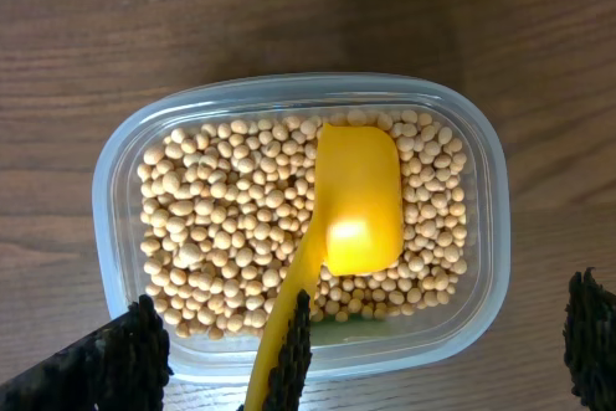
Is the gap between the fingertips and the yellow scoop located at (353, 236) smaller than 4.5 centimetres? no
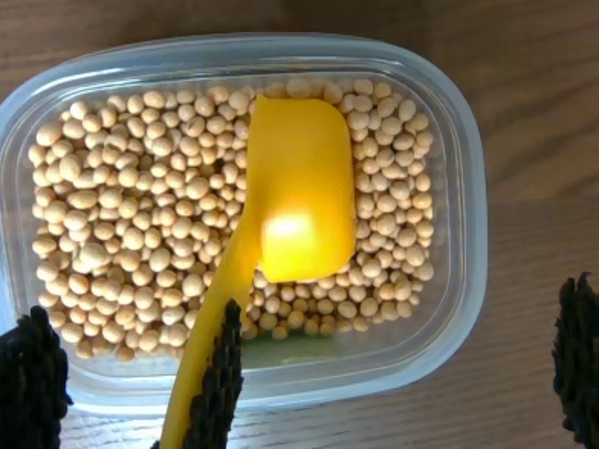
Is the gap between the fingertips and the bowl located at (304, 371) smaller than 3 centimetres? no
